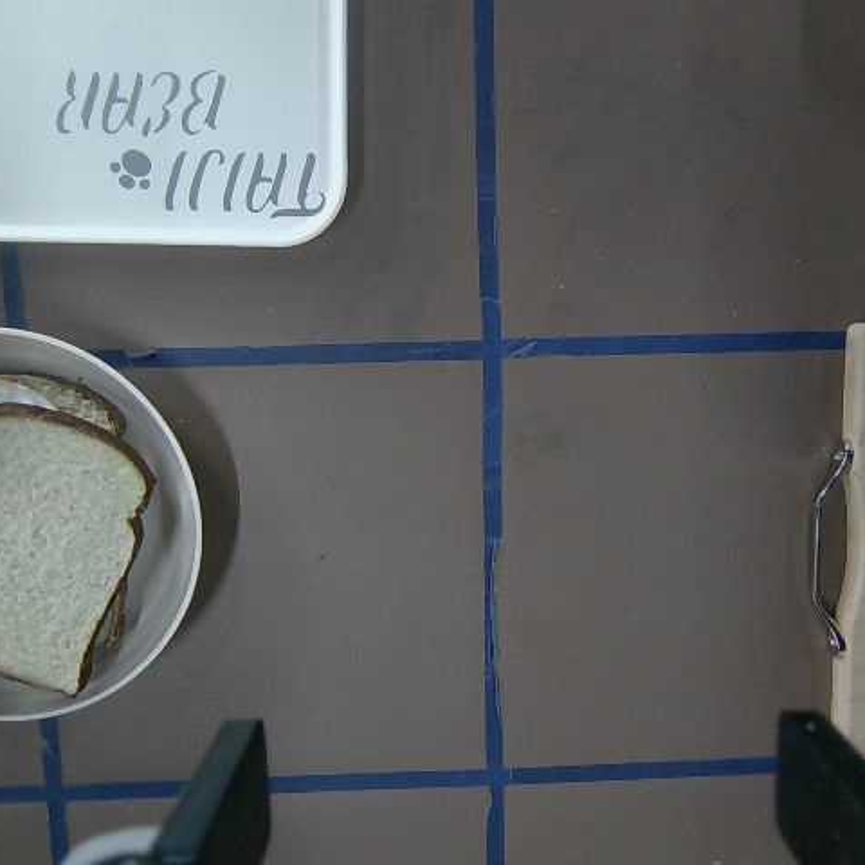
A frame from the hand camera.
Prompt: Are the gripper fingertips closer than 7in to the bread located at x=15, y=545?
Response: No

